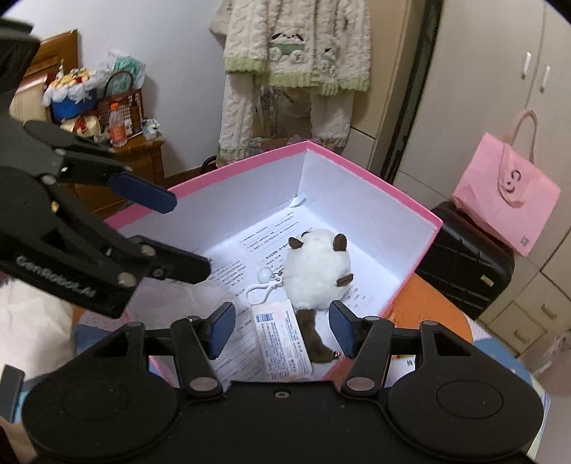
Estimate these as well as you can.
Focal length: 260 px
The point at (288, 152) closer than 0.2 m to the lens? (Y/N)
N
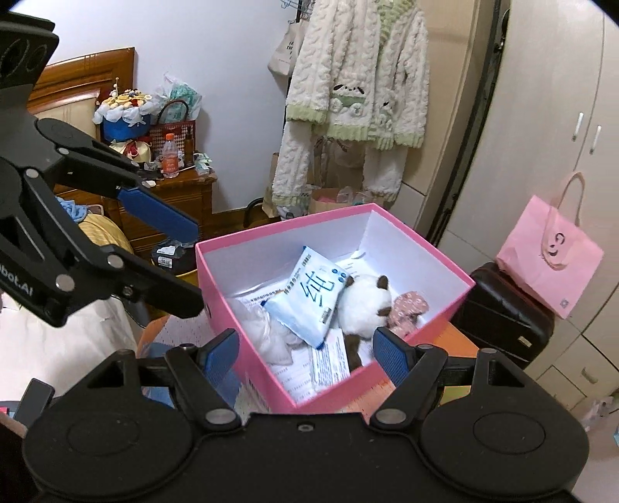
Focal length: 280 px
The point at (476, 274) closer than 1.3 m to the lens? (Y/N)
Y
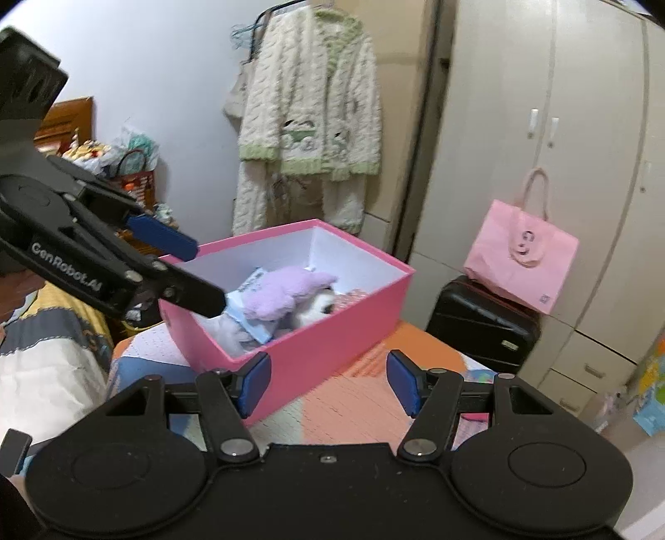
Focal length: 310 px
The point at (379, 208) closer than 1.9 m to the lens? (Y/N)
Y
